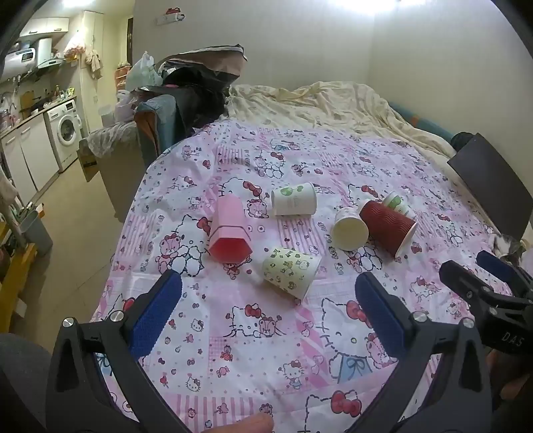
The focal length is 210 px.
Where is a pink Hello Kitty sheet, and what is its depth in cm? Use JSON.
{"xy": [239, 349], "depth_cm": 20.9}
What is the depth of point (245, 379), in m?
0.174
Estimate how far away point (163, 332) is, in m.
0.203
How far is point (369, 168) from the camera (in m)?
0.629
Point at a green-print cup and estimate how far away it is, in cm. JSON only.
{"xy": [296, 199], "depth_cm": 39.4}
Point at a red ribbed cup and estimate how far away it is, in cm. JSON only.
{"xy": [389, 227], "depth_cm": 35.0}
